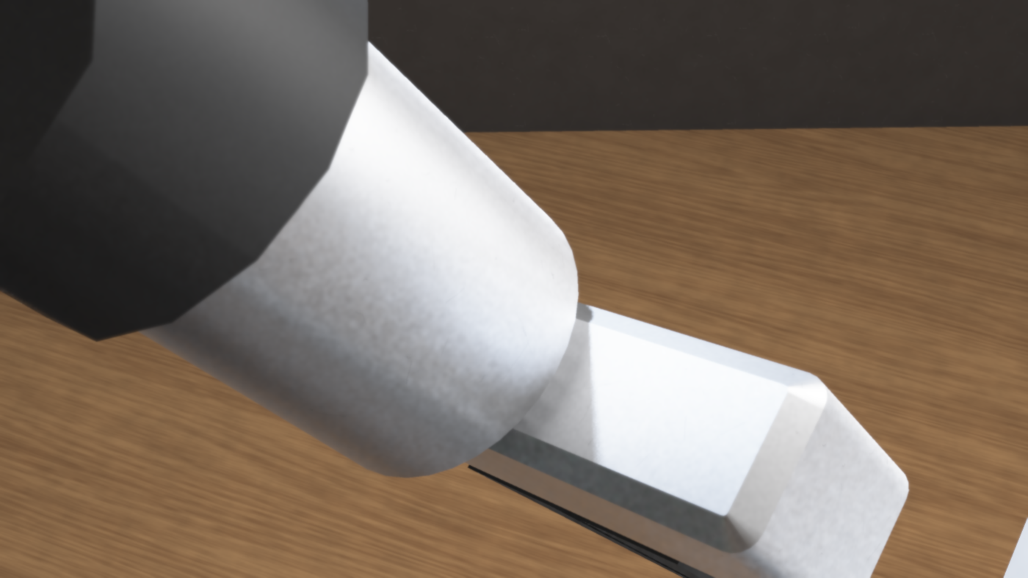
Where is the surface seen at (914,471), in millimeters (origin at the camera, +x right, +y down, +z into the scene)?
(634, 289, 2064)

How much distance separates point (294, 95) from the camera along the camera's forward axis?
148mm

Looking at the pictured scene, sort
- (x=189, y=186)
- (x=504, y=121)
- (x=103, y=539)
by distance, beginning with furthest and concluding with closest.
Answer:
(x=504, y=121) → (x=103, y=539) → (x=189, y=186)

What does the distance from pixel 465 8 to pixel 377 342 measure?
2.525 metres

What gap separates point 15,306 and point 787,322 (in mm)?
1383

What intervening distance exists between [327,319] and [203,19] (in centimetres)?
4.5

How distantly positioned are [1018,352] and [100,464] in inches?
61.55

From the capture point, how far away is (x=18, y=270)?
148 millimetres

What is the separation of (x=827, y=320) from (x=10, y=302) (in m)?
1.469

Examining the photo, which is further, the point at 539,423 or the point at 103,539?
the point at 103,539

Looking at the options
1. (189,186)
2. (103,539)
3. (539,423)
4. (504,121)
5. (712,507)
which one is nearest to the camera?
(189,186)

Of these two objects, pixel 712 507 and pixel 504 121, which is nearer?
pixel 712 507

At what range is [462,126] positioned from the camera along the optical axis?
2.806 meters

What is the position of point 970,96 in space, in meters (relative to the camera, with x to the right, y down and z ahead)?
(0.990, -0.418, 2.830)

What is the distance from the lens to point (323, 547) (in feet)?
6.295

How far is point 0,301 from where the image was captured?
7.682ft

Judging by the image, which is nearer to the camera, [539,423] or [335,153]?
[335,153]

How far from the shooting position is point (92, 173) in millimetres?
137

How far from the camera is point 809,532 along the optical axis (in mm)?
180

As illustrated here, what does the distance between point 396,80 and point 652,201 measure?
2.476m

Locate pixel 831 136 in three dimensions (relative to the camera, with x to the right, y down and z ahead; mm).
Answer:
(690, -331, 2835)

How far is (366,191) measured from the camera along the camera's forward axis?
16.3 centimetres

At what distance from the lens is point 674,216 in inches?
101.94
